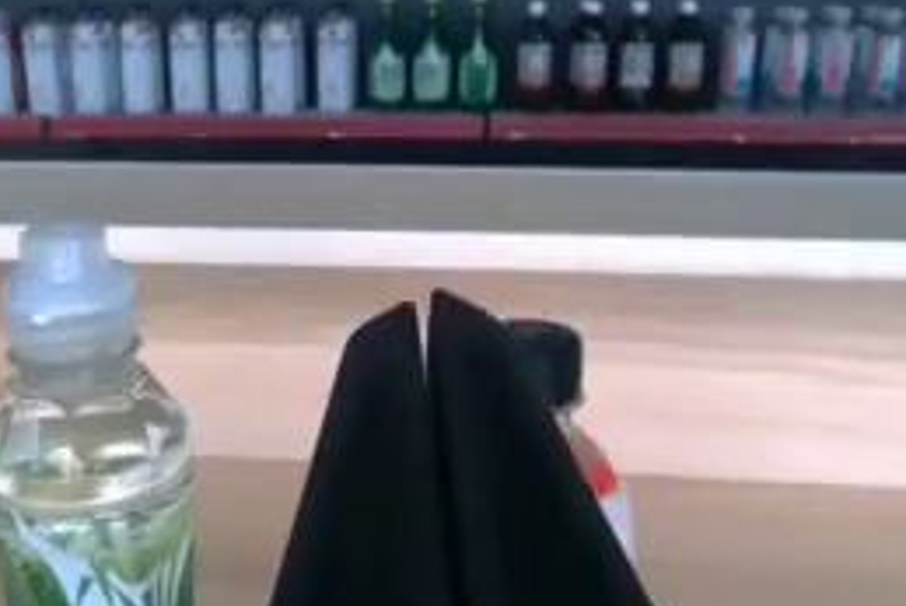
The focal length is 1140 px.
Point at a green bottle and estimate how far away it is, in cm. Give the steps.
Position in the image: (89, 579)
Endpoints: (0, 568), (192, 556)
Span in the image = sqrt((192 - 0)^2 + (568 - 556)^2) = 192 px
True span ≈ 5.2 cm
Distance from the camera = focal length * true span / span in the image = 1140 * 5.2 / 192 = 30.9 cm
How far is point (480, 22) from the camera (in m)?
2.083
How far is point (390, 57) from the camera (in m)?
2.052
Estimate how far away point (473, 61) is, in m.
2.050
